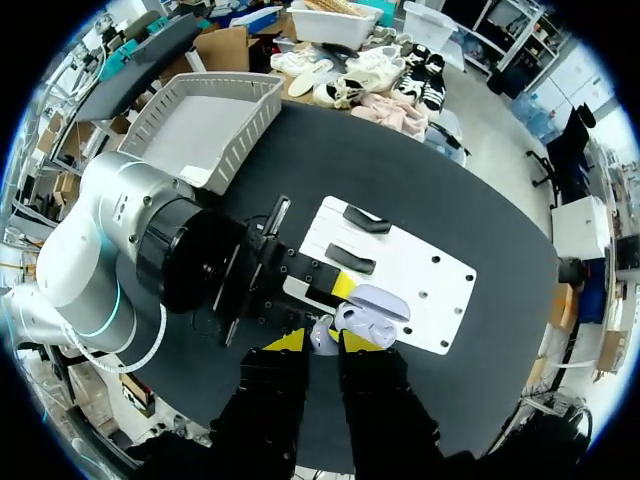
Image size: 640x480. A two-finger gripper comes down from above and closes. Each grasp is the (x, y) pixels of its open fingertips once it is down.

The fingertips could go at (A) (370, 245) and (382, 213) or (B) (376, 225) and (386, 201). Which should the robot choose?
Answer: A

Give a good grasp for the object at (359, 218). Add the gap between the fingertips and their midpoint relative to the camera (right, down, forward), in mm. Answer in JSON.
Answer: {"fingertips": [[358, 236], [369, 211]], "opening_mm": 42, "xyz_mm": [58, -40, 306]}

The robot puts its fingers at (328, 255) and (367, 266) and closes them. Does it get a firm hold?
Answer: No

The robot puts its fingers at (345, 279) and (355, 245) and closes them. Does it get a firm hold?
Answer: Yes

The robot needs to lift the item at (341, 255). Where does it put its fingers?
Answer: [[342, 274], [353, 247]]

